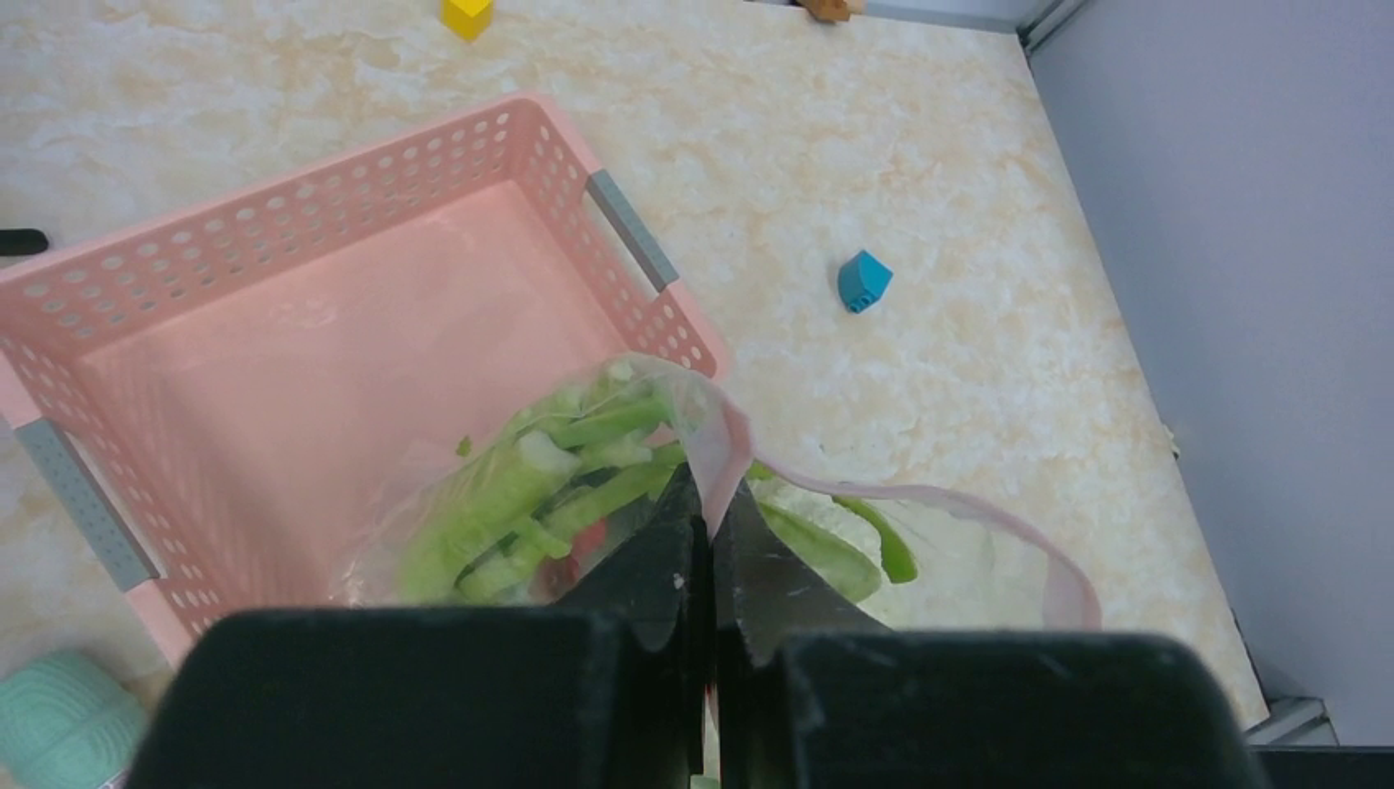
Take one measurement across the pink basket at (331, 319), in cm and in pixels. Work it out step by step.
Actual size ~ 29.7 cm
Edges: (59, 497), (608, 178)
Size in the image = sqrt((608 - 59)**2 + (497 - 178)**2) = 635 px
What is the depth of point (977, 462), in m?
0.573
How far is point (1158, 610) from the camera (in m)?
0.601
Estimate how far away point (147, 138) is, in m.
0.411
